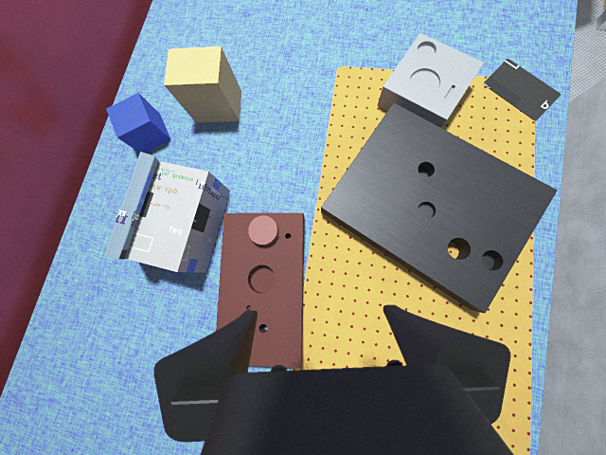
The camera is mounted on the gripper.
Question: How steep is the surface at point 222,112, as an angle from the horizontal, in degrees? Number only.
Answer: 90

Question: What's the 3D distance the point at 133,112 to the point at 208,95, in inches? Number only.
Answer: 4.3

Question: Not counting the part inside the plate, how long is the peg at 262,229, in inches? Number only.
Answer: 0.4

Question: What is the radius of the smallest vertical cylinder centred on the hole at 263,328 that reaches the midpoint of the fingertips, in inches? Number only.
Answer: 3.4

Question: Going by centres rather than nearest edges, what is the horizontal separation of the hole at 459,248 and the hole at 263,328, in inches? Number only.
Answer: 9.8

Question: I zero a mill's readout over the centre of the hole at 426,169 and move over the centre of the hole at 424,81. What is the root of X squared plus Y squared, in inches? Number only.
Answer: 4.5

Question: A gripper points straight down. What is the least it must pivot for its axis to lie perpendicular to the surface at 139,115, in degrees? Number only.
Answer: 0

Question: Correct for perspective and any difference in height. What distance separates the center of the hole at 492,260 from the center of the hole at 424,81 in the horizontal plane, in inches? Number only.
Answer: 9.2

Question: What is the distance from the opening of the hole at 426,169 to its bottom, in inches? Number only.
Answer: 0.8

